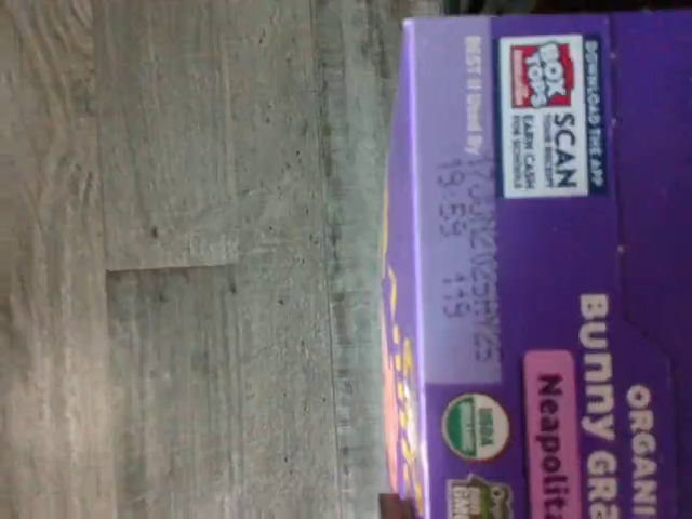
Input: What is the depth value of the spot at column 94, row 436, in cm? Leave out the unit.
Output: 41.9
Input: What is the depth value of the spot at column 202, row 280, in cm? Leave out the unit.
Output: 42.4
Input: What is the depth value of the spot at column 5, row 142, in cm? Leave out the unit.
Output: 42.1
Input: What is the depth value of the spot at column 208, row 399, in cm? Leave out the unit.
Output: 42.2
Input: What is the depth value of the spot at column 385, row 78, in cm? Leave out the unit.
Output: 43.2
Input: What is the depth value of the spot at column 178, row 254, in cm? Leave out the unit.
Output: 42.3
